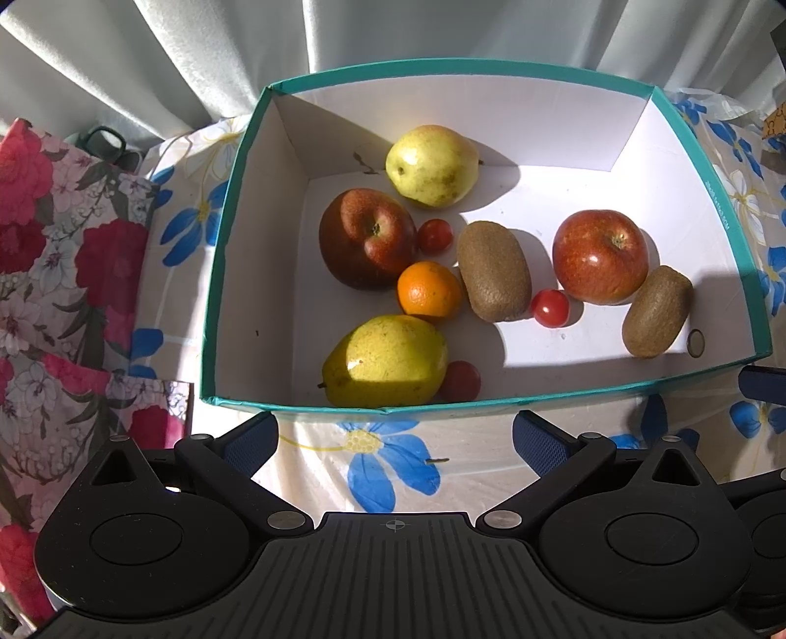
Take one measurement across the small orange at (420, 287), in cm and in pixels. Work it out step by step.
Real size: about 4.1 cm
Opposite edges: (397, 281), (461, 300)
Size in the image = sqrt((461 - 397)^2 + (300 - 281)^2) = 67 px
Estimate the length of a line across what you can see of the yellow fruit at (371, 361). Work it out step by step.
Real size: about 6.9 cm
Opposite edges: (322, 365), (447, 357)
Size in the image = sqrt((447 - 322)^2 + (365 - 357)^2) = 125 px
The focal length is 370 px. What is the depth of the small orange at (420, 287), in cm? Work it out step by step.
Depth = focal length * real size / size in the image = 370 * 4.1 / 67 = 22.6 cm
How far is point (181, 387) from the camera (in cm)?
25.0
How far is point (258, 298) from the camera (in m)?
0.201
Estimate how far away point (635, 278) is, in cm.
19.6
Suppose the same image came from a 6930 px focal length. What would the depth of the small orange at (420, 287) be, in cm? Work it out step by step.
Depth = focal length * real size / size in the image = 6930 * 4.1 / 67 = 424.1 cm
